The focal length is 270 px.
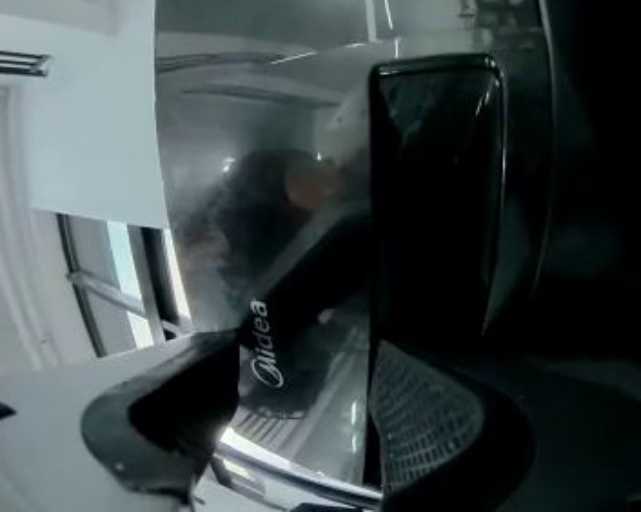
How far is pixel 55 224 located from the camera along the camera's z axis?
8.055 ft

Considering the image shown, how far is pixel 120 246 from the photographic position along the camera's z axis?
6.767ft

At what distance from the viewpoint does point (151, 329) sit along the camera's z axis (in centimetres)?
215.3

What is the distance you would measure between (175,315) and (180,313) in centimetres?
5.6

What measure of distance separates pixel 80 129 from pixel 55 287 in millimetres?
2338

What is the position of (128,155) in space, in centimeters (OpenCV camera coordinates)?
(-111.5, -54.2, 129.9)

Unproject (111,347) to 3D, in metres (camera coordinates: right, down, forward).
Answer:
(-2.537, 1.247, 2.907)

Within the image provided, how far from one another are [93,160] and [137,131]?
0.57 m

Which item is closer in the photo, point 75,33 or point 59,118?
point 75,33

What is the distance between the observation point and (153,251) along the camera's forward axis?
1.89 meters

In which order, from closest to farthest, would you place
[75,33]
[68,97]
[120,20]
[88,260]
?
[75,33] < [120,20] < [68,97] < [88,260]

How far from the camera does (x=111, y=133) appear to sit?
4.256ft

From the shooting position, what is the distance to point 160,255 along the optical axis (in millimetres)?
1921

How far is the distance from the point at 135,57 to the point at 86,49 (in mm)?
588

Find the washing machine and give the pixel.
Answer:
(273, 108)

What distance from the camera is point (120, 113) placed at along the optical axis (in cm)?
122.4

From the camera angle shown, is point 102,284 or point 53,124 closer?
point 53,124

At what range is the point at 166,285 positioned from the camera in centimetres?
202.1
